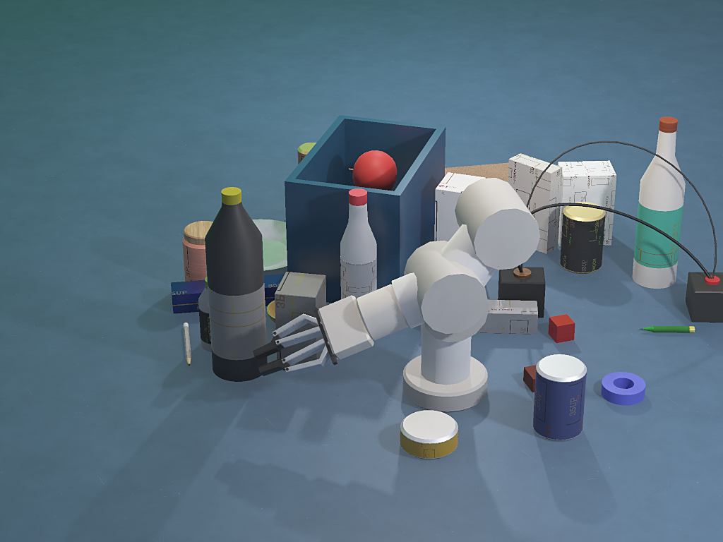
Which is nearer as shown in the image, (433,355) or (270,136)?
(433,355)

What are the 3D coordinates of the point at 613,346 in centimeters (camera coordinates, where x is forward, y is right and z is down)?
(255.1, 41.1, 12.4)

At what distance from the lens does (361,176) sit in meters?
2.705

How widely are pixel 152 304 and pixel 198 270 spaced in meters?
0.098

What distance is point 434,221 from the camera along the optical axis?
2819 mm

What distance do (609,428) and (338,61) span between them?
1622 millimetres

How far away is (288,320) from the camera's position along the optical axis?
247.7 cm

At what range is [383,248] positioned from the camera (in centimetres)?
260.6

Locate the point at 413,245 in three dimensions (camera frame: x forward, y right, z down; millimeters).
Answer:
(2688, 89, -43)

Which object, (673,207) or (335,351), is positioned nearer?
(335,351)

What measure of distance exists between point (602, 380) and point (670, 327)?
0.224m

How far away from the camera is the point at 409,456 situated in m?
2.280

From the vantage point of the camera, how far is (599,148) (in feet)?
10.698

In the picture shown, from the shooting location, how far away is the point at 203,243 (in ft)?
8.760

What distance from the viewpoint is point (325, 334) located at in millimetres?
2329

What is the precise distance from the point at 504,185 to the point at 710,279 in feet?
1.615

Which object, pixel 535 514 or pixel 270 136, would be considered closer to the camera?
pixel 535 514

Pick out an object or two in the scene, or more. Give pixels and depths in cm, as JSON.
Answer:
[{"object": "bottle", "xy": [358, 250], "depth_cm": 255.4}, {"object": "cube", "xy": [561, 328], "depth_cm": 255.2}]
